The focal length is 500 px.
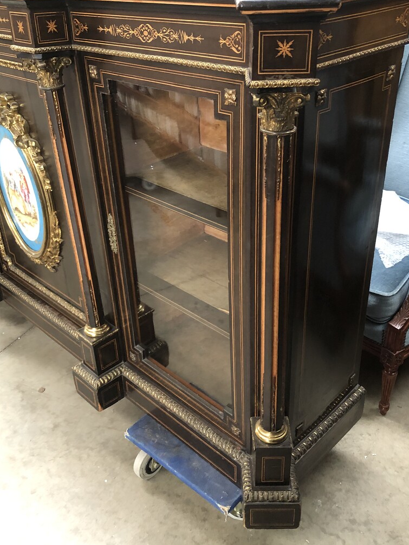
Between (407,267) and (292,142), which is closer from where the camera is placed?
(292,142)

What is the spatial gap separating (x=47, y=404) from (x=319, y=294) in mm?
1076

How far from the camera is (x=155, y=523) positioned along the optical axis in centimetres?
129

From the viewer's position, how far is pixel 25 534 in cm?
128

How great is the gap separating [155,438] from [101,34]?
96 cm

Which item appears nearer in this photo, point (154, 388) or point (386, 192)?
point (154, 388)

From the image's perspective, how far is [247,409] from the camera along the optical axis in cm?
105

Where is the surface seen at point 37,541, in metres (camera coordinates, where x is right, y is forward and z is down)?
(-0.41, 1.26, 0.67)

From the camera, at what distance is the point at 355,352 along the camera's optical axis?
125cm

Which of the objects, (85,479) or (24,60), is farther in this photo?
(85,479)

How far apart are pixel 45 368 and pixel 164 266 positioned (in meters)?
0.85

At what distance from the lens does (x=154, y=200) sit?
1.11 m

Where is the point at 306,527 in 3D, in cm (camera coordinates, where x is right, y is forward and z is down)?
(26, 127, 64)

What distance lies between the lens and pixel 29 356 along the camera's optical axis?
1869 mm

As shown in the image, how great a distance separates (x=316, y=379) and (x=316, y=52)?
709 mm

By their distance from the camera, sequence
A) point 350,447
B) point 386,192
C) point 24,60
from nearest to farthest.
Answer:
1. point 24,60
2. point 350,447
3. point 386,192

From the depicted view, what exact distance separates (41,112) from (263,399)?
0.83 m

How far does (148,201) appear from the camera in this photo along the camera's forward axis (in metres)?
1.12

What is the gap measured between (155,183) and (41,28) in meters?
0.37

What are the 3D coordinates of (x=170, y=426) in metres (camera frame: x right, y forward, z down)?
(-0.09, 1.31, 0.40)

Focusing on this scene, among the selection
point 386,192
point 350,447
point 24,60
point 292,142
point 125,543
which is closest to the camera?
point 292,142

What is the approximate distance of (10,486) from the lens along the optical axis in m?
1.40

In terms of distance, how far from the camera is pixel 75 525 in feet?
4.24
